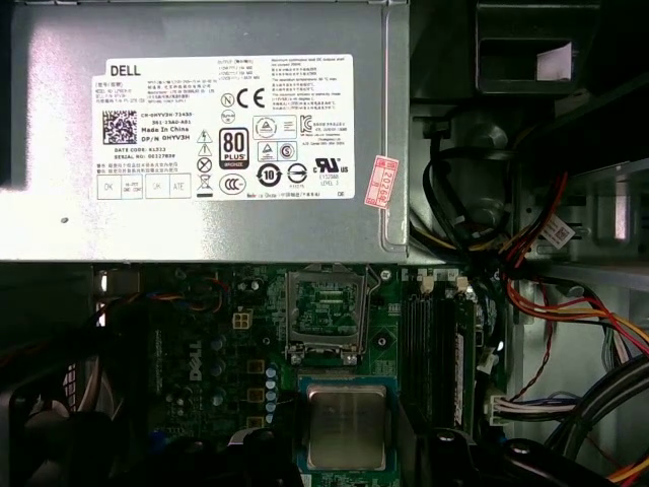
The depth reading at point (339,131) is 11.8 centimeters.
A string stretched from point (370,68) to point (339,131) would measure 2.1 centimeters.
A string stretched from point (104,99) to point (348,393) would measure 12.7 centimeters.
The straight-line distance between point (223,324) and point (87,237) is 14.8 centimeters.
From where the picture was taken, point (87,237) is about 11.8 centimeters away.
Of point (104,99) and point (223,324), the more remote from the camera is point (223,324).
